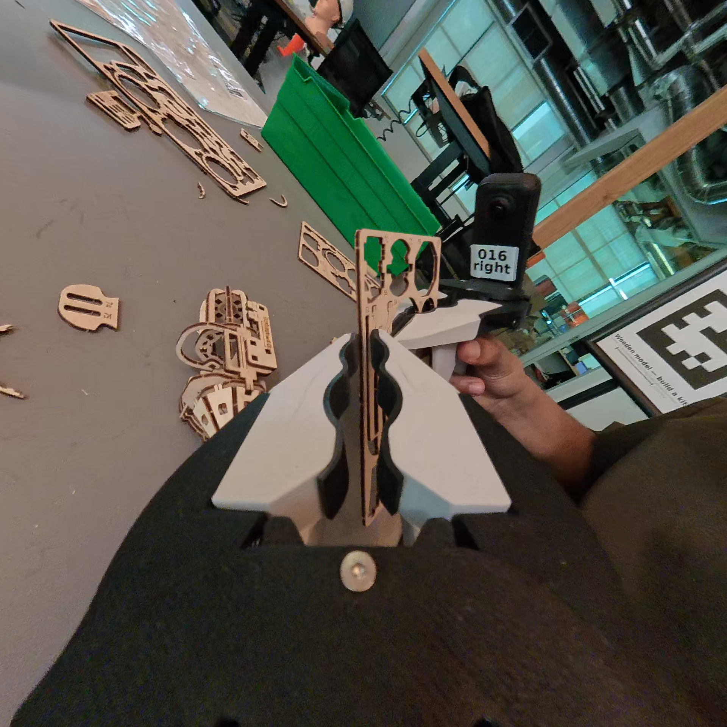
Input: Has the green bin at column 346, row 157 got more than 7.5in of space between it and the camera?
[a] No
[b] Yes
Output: [b]
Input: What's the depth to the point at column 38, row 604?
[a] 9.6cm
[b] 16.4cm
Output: [a]
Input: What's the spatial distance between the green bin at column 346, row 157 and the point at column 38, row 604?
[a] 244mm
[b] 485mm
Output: [b]
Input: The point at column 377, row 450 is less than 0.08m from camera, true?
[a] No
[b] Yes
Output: [a]
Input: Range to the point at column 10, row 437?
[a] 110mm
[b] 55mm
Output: [a]
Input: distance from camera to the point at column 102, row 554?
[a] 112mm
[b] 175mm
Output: [a]
